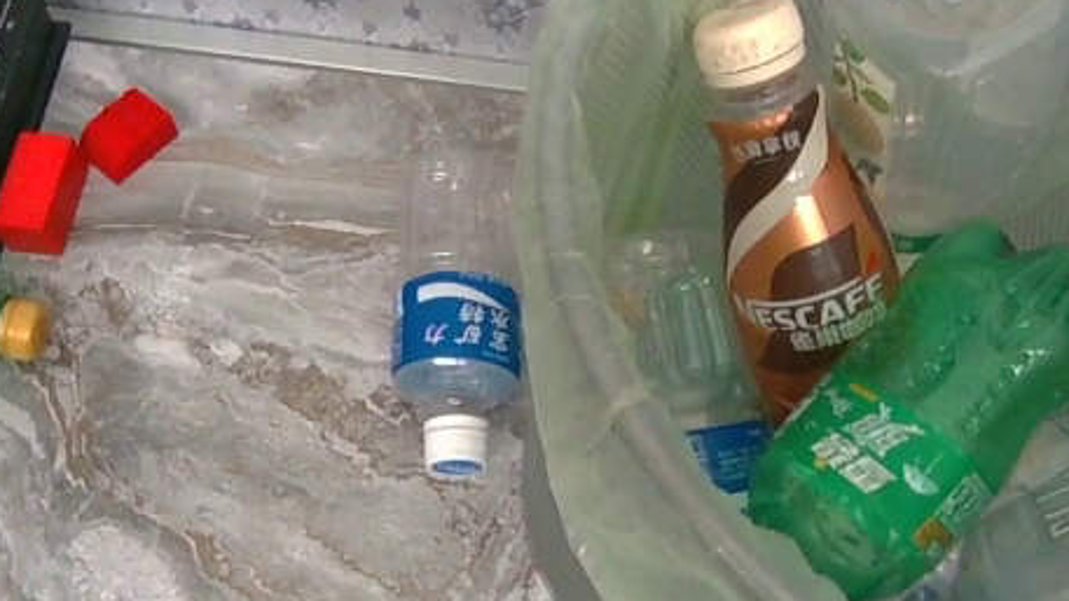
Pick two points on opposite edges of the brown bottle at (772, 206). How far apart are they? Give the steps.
True size ≈ 4.5 cm
Endpoints: (724, 219), (862, 183)
Size in pixels = √((862 - 724)² + (219 - 183)²) = 143 px
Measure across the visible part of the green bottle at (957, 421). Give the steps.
True size ≈ 5.5 cm
Endpoints: (862, 340), (1011, 467)
Size in pixels = √((1011 - 862)² + (467 - 340)²) = 196 px
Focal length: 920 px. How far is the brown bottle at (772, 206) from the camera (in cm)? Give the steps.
Depth = focal length × true size / size in pixels = 920 × 4.5 / 143 = 29.0 cm
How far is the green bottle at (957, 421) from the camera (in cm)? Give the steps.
Depth = focal length × true size / size in pixels = 920 × 5.5 / 196 = 25.8 cm
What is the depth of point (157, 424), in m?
0.462
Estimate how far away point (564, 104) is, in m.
0.205
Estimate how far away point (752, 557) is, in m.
0.165
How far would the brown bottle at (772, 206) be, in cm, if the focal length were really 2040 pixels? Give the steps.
Depth = focal length × true size / size in pixels = 2040 × 4.5 / 143 = 64.2 cm
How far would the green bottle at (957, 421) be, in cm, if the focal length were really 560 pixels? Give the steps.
Depth = focal length × true size / size in pixels = 560 × 5.5 / 196 = 15.7 cm
